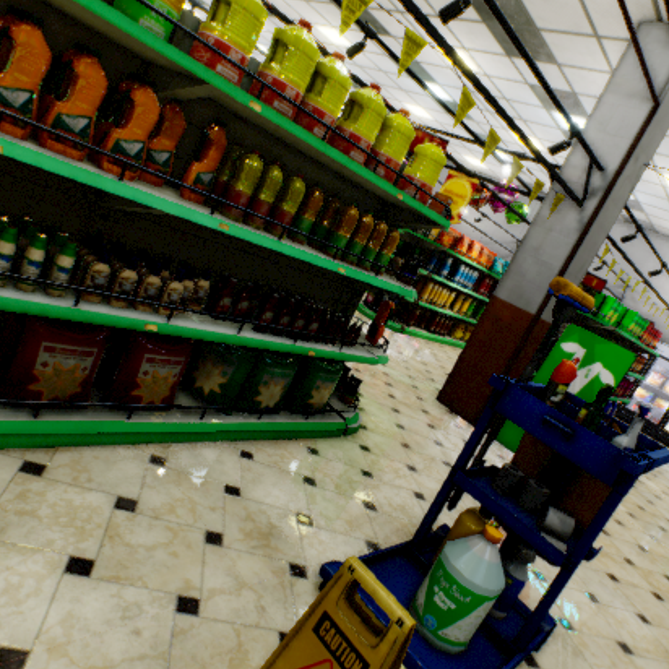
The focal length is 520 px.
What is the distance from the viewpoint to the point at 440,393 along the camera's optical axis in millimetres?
6779

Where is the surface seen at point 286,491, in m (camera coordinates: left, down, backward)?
(0.28, 0.96, -3.18)

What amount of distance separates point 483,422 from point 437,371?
6.04m

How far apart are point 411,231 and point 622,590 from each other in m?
7.43

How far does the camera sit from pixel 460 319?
11995 millimetres

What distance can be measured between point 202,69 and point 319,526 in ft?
7.82

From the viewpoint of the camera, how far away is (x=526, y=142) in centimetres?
460

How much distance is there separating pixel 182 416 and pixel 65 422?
684mm

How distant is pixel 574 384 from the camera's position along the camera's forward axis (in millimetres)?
5939

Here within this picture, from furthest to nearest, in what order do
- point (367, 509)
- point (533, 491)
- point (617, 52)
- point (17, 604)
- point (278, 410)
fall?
point (617, 52), point (278, 410), point (367, 509), point (533, 491), point (17, 604)

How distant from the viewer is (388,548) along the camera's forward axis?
2.78 meters

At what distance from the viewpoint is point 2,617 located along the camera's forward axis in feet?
5.70

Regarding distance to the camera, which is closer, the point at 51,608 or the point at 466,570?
the point at 51,608

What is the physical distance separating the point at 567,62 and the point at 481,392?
5090 millimetres

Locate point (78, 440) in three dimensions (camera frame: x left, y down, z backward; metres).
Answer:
(1.30, 0.55, -2.72)

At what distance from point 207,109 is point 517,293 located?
14.8 feet

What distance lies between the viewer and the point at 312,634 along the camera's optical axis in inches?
59.6

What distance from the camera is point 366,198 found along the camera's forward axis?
406 cm

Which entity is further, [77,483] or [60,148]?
[77,483]

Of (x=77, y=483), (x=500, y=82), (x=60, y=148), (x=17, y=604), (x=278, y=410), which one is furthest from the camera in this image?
(x=500, y=82)

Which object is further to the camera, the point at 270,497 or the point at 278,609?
the point at 270,497

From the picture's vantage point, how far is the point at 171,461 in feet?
9.68

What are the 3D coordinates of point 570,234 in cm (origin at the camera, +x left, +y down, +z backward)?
(-277, -116, -595)
